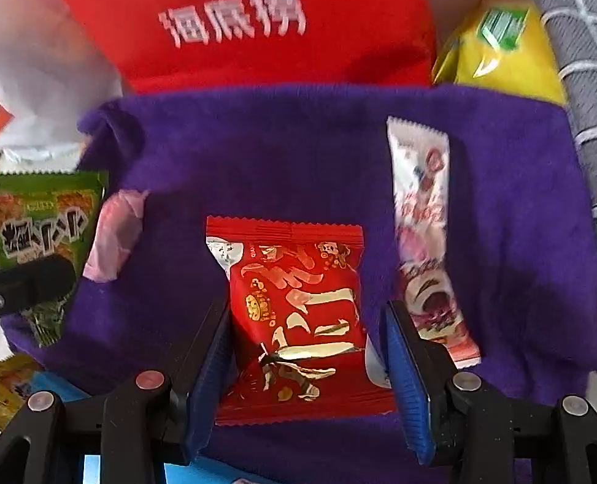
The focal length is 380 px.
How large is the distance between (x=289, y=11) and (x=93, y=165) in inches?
7.41

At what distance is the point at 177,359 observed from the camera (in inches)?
3.48

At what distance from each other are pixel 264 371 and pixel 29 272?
11.1 centimetres

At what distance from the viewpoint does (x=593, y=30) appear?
14.3 cm

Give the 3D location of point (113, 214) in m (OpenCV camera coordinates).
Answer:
(-0.123, -0.017, 0.229)

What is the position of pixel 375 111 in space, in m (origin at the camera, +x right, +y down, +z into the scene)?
(0.045, -0.076, 0.209)

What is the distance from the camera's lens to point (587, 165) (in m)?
0.146

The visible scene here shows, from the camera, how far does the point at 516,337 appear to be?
150 mm

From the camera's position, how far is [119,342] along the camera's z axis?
0.213 metres

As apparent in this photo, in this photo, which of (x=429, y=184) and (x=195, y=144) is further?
(x=195, y=144)

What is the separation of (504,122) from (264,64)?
14.6cm

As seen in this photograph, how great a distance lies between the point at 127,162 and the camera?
0.276 m

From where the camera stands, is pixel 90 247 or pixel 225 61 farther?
pixel 225 61

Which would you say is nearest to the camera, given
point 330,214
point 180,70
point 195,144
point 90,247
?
point 90,247

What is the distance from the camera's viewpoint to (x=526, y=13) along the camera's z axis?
176 millimetres

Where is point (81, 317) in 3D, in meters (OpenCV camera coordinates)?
(-0.150, 0.054, 0.228)

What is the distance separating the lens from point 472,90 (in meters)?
0.185

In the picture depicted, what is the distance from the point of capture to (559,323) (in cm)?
13.3

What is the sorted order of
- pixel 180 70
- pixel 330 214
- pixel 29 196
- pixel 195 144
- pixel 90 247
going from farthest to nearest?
pixel 195 144 → pixel 180 70 → pixel 330 214 → pixel 90 247 → pixel 29 196

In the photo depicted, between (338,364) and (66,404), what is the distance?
0.072 m

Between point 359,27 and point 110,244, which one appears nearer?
point 359,27

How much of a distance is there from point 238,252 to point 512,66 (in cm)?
18.6

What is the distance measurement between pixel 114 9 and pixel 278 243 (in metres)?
0.196
